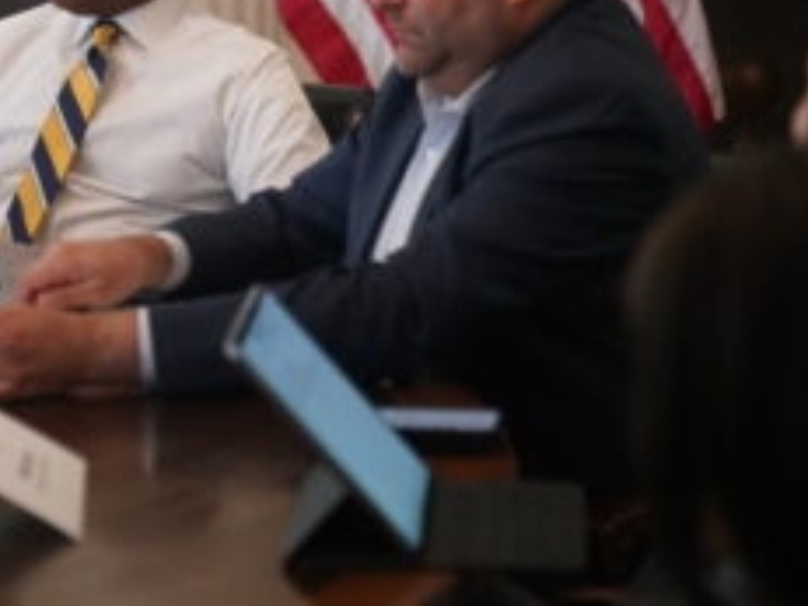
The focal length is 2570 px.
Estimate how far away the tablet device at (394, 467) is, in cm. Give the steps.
Edge pixels: (223, 341), (580, 570)
Real size: about 28.8 cm
Size in pixels = sqrt((580 - 223)^2 + (570 - 341)^2) = 424 px
Depth = focal length * real size / size in pixels = 2570 * 28.8 / 424 = 174.6 cm
